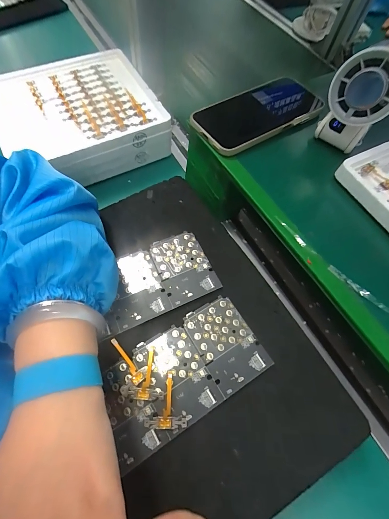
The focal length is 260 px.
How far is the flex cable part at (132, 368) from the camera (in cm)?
23.6
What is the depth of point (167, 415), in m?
0.23
